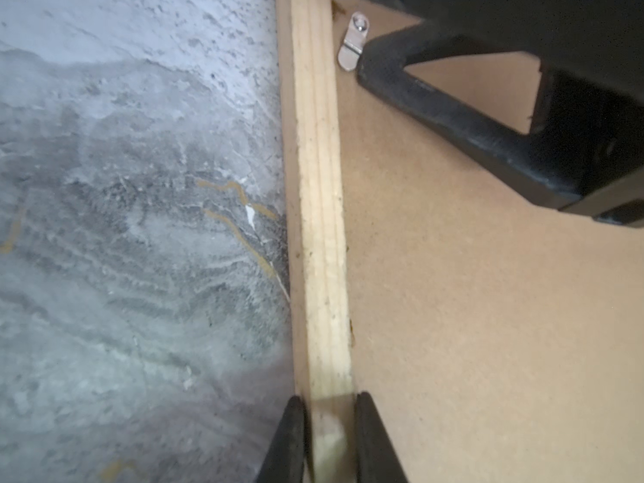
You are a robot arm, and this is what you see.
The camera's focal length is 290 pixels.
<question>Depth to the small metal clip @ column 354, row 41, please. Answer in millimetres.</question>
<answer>107 mm.</answer>
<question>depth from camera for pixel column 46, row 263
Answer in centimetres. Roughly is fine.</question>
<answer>8 cm, roughly.</answer>
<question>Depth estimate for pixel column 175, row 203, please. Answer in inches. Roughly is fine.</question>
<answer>It's roughly 4 in from the lens.</answer>
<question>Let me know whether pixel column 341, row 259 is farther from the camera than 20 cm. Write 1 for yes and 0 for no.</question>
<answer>0</answer>
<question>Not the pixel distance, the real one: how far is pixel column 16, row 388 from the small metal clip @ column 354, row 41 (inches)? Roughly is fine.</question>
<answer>Just about 6 in.</answer>
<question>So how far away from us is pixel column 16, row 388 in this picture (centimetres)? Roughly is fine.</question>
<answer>Approximately 8 cm.</answer>
